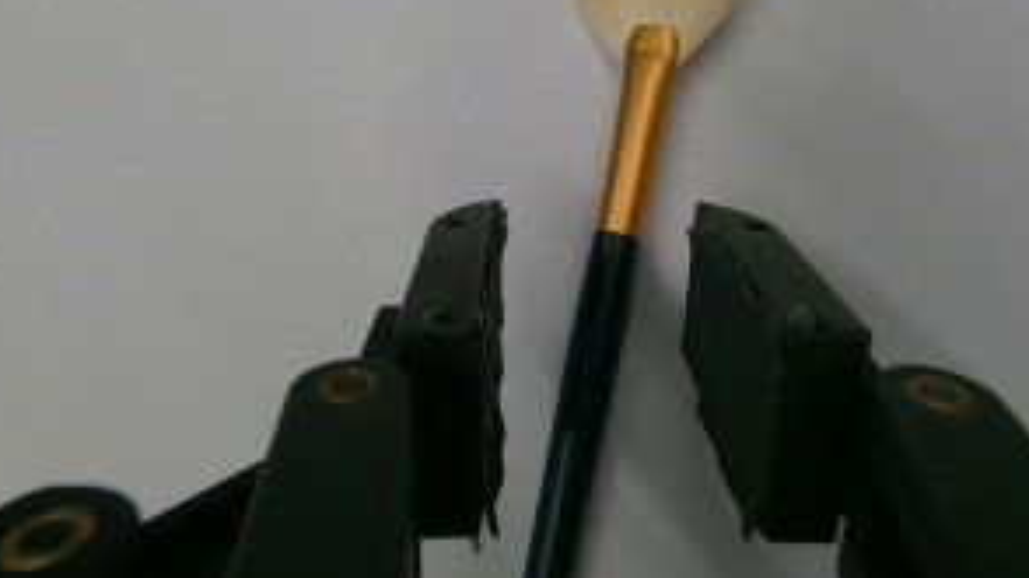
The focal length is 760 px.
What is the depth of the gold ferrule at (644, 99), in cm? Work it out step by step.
Real span ≈ 3.4 cm
Endpoints: (623, 231), (656, 27)
Apparent span = √((656 - 623)² + (231 - 27)²) = 207 px
Depth = focal length · real span / apparent span = 760 · 3.4 / 207 = 12.5 cm
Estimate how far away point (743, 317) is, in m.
0.08
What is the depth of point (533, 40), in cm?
13.4
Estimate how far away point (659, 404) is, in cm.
11.8
